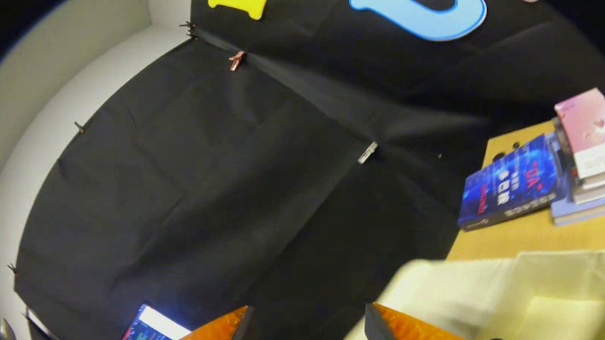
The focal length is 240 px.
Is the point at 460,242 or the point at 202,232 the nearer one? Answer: Should be the point at 460,242.
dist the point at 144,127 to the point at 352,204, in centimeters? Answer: My estimate is 91.1 cm.
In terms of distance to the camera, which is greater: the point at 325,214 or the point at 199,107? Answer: The point at 199,107 is the more distant one.
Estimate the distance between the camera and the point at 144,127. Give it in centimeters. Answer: About 86.4 cm from the camera.
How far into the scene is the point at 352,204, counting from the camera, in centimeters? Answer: Depth: 79.9 cm.
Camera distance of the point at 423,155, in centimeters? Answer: Roughly 79.9 cm from the viewpoint.
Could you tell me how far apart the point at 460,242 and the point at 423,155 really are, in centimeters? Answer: I get 44.1 cm.
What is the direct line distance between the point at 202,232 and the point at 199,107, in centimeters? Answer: That's roughly 57.3 cm.
